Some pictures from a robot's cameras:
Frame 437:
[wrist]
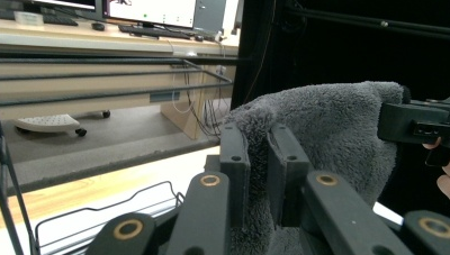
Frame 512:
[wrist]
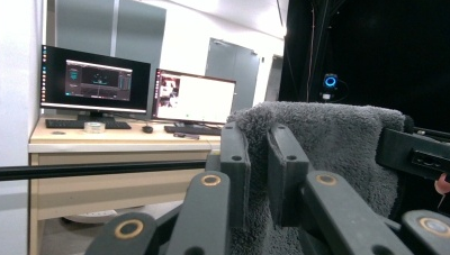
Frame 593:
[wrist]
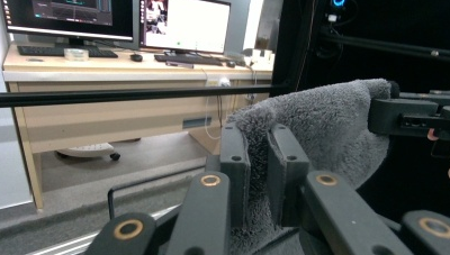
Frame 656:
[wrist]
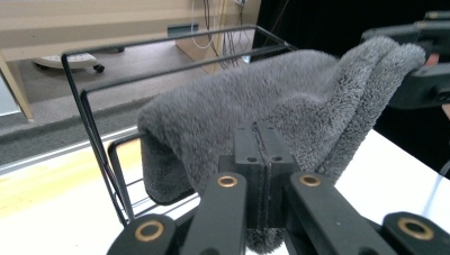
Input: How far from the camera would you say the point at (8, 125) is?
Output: 47.2 inches
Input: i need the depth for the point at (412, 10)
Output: 42.1 inches
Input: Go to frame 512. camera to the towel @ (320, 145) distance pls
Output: 5.3 inches
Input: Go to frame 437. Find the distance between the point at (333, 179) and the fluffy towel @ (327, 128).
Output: 3.1 inches
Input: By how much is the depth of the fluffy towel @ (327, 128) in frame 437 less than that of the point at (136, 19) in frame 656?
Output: 45.1 inches
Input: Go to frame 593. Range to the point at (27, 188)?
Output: 45.4 inches
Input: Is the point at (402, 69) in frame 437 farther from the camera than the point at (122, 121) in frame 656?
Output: No
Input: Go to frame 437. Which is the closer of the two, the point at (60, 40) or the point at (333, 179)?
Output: The point at (333, 179)
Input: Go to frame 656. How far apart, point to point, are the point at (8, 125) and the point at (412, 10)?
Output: 77.7 inches
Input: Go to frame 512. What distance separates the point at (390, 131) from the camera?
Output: 6.0 inches
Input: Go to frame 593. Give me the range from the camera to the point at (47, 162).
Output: 62.4 inches
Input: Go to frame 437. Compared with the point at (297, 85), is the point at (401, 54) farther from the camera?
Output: No
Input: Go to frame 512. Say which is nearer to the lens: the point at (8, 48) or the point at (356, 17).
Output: The point at (8, 48)
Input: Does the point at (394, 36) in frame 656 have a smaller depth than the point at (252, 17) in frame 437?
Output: Yes
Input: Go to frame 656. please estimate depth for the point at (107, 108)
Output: 55.7 inches
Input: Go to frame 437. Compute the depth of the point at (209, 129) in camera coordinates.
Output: 77.2 inches
